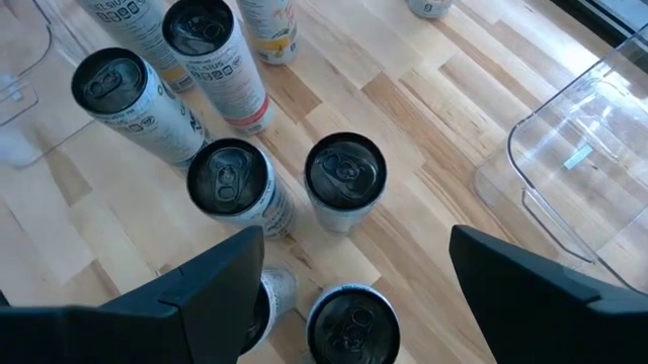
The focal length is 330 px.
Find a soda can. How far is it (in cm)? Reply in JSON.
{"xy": [235, 187], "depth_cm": 22.0}
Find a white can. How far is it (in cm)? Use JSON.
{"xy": [129, 18], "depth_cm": 28.5}
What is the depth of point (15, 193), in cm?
37.5
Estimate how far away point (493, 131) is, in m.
0.39
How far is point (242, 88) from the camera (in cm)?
29.8
